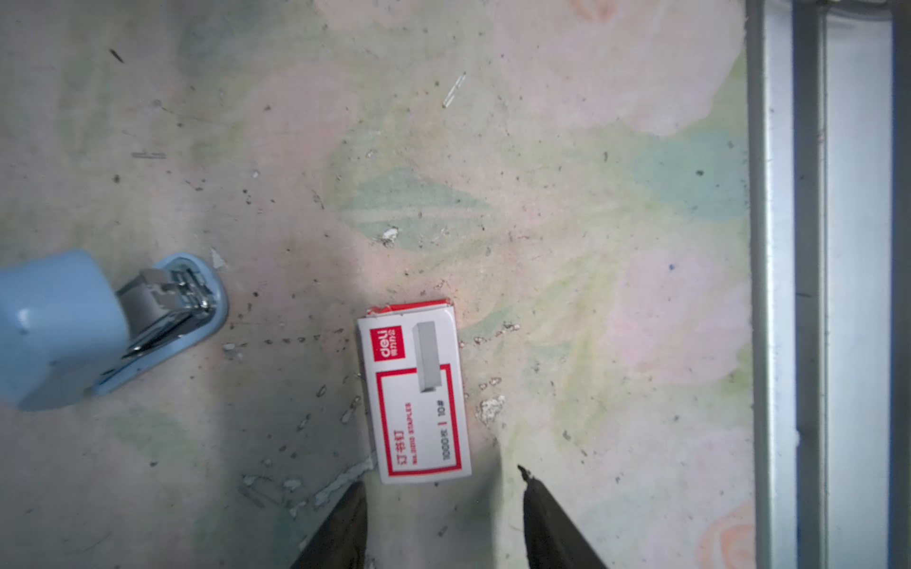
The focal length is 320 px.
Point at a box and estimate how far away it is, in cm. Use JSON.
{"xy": [409, 340], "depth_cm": 10.3}
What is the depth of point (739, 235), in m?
0.106
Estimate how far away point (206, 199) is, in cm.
11.3
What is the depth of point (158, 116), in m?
0.111
